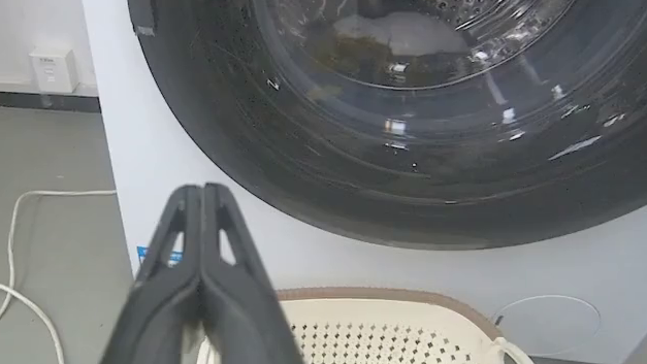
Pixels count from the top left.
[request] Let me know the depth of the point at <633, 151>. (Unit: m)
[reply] 0.446
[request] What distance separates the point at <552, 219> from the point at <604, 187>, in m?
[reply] 0.046
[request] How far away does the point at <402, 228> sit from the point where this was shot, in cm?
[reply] 50.3
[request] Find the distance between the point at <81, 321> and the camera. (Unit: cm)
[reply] 67.4
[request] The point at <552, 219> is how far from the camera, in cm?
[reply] 48.0
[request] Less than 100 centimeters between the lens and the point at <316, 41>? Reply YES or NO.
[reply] YES
